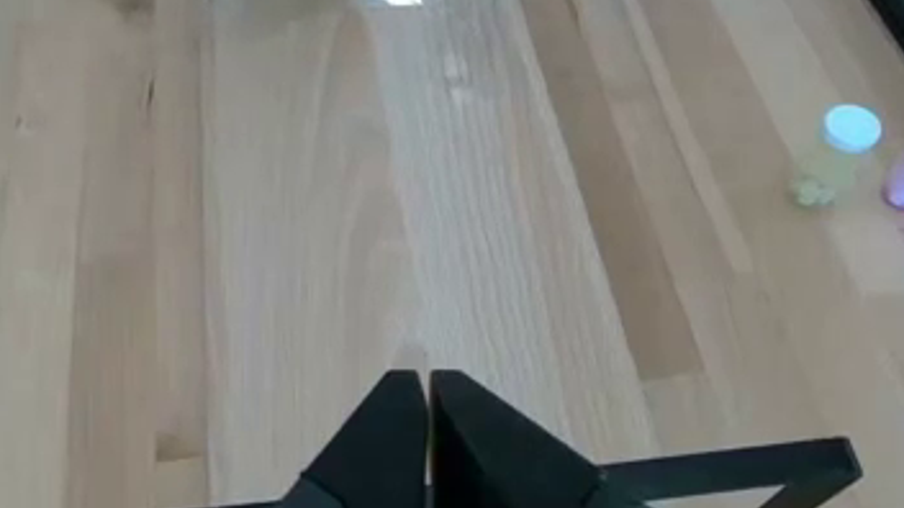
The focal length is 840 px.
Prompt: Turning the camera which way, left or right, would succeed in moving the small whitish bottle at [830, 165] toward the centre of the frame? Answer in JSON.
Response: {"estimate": "right"}

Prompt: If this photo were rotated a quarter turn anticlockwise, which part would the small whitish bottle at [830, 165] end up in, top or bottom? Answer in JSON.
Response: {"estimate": "top"}

